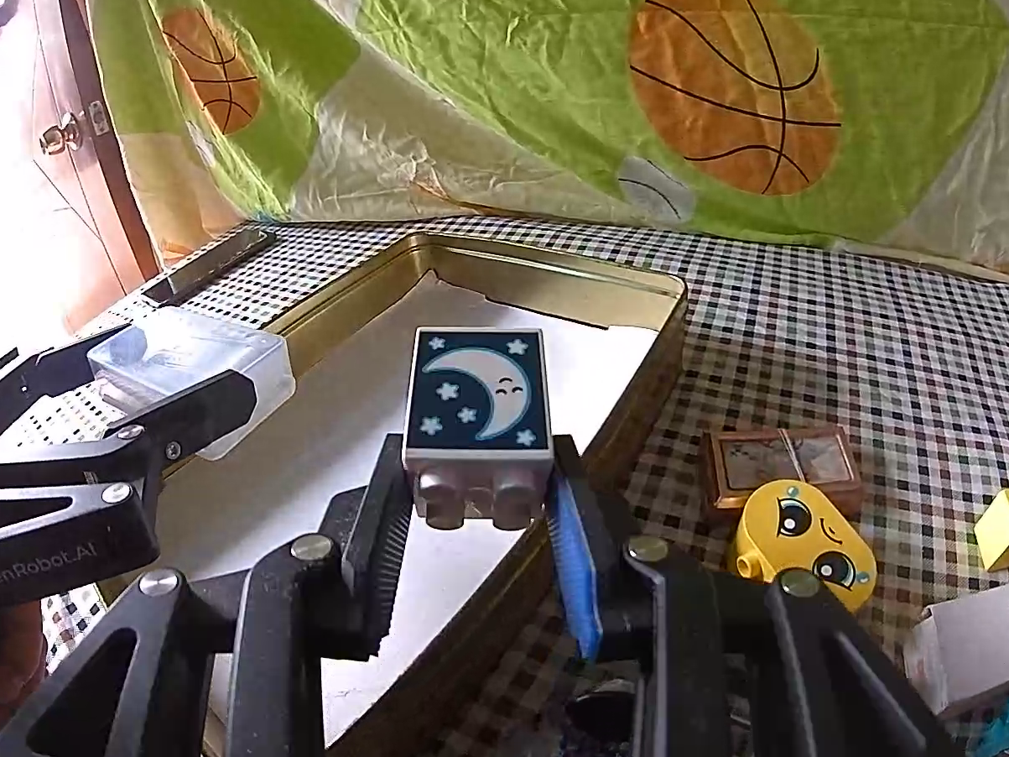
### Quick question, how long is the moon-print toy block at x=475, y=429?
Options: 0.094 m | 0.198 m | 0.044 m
0.044 m

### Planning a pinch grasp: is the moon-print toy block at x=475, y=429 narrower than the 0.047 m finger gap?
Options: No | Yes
Yes

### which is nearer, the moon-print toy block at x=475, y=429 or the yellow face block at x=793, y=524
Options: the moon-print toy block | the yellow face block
the moon-print toy block

